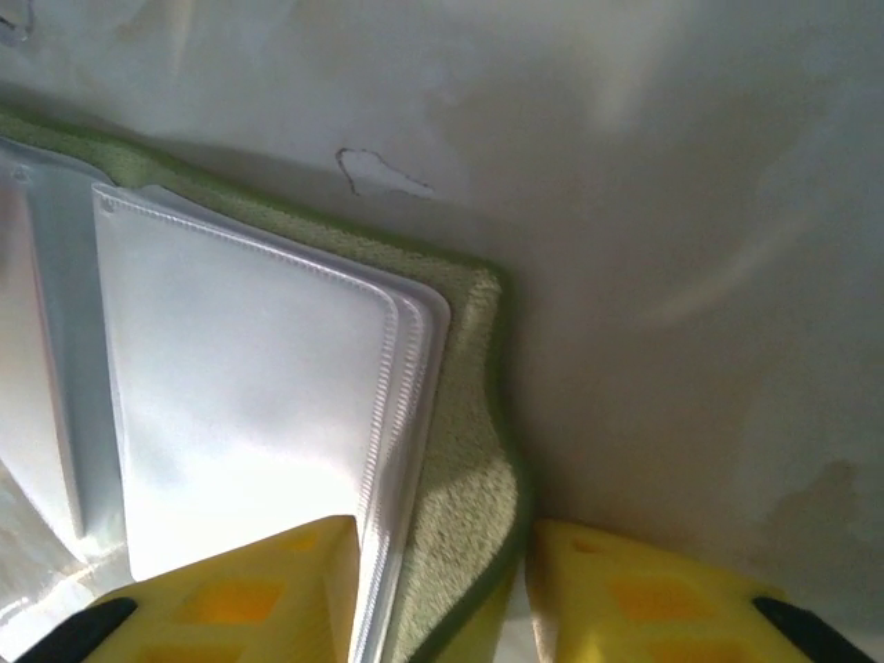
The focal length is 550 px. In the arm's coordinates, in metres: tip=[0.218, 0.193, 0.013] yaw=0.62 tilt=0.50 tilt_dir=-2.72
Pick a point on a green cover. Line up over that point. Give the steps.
Green cover: pixel (471, 524)
Spot straight below the gripper: (446, 541)
Error right in the picture ≈ 0.005 m
Error up in the picture ≈ 0.005 m
Picture right, in the arm's axes = (cos(yaw), sin(yaw)) = (cos(0.62), sin(0.62)) = (0.814, 0.581)
Picture up, in the arm's axes = (-sin(yaw), cos(yaw)) = (-0.581, 0.814)
Move = error right × picture right + error up × picture up = 0.005 × (0.814, 0.581) + 0.005 × (-0.581, 0.814) = (0.001, 0.007) m
New position = tip + move = (0.218, 0.193) + (0.001, 0.007) = (0.219, 0.200) m
Length of the move = √(0.001² + 0.007²) = 0.007 m
Lined up before the move (within 0.02 m)? 0.007 < 0.02, so yes
